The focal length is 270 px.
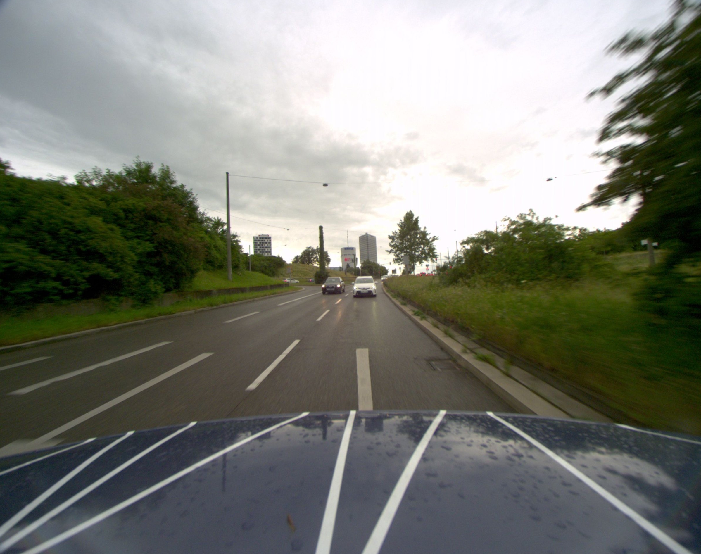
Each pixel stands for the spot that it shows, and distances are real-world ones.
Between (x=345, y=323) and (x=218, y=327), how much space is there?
4480 mm

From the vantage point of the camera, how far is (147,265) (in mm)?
12742

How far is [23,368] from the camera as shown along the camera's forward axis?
5.44m

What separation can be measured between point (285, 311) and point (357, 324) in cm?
519

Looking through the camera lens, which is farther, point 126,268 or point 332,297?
point 332,297

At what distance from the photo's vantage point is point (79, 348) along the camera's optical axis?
23.0 ft

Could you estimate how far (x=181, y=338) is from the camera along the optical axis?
7.85m

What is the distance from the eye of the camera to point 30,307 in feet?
27.6

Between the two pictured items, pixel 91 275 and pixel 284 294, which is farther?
pixel 284 294

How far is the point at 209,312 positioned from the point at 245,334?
7.15 metres

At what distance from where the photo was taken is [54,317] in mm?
8940

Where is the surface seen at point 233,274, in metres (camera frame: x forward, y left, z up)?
(27.63, 12.55, 0.28)

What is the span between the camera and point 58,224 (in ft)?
29.7

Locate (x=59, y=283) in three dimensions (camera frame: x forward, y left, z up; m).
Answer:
(9.79, 10.88, -0.24)

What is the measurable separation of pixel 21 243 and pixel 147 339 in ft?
19.0

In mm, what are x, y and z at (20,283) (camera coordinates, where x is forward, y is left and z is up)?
(8260, 10390, -192)

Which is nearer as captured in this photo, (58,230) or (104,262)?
(58,230)

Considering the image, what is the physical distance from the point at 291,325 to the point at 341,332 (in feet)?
7.75

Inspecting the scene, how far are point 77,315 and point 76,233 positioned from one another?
2.98m

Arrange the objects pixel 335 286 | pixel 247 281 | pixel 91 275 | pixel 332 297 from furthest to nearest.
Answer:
pixel 247 281 → pixel 335 286 → pixel 332 297 → pixel 91 275

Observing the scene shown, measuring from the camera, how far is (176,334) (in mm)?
8531

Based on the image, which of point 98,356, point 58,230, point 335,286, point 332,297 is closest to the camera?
point 98,356

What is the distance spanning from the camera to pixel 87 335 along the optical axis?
8.08m
